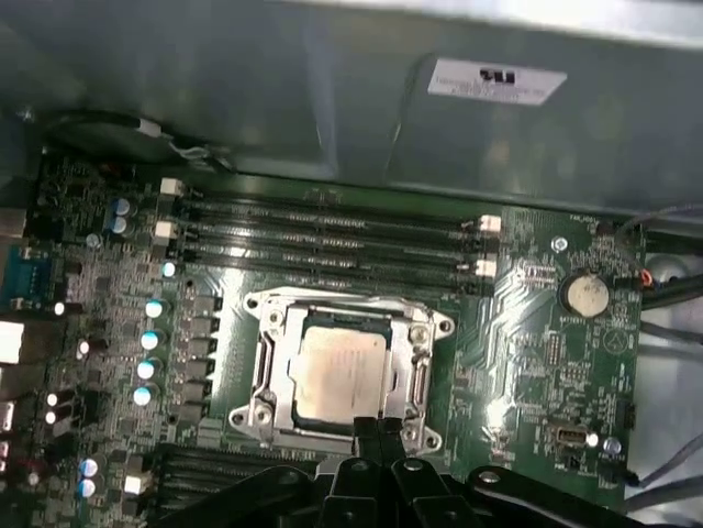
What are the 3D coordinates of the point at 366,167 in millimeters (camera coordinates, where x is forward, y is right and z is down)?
(190, 8, -44)

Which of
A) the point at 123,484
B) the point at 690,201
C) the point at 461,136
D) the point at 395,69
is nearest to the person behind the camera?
the point at 395,69

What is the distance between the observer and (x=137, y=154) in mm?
203

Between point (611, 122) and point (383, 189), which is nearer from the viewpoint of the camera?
point (611, 122)

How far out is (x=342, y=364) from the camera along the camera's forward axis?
7.98 inches

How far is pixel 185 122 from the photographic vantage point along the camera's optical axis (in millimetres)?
167

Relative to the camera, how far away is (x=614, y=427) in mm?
210

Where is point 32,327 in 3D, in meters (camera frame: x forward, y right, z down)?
(0.188, -0.138, 0.025)

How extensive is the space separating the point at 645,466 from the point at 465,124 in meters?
0.21

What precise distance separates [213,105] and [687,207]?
190mm

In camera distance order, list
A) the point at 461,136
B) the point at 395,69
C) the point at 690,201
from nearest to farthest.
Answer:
the point at 395,69
the point at 461,136
the point at 690,201

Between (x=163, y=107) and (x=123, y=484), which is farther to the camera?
(x=123, y=484)

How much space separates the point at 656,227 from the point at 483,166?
11.9 cm

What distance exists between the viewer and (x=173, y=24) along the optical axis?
0.10m

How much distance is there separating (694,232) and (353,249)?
18.0 cm

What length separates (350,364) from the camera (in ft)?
0.67

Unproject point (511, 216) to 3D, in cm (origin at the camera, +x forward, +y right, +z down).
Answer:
(21.5, 8.0, -2.6)

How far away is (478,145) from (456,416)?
12.9 centimetres

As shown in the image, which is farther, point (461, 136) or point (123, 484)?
point (123, 484)

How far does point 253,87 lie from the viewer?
0.13 m

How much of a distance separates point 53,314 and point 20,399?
40mm

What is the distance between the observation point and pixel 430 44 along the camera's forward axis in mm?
93

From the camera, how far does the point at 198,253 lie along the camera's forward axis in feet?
0.69
